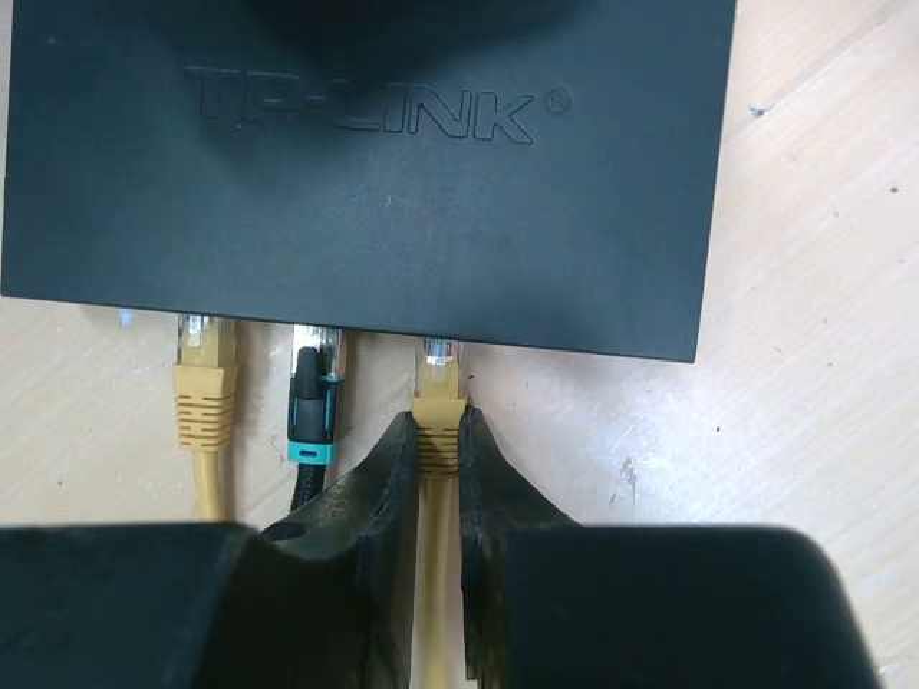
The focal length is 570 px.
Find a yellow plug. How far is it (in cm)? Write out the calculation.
Pixel: (206, 359)
Edges: (177, 418), (231, 418)
Apparent span = 231 - 177 = 54 px
True span ≈ 1.2 cm
Depth = focal length × true span / apparent span = 570 × 1.2 / 54 = 12.7 cm
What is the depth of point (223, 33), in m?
0.12
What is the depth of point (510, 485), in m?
0.09
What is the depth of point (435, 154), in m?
0.12
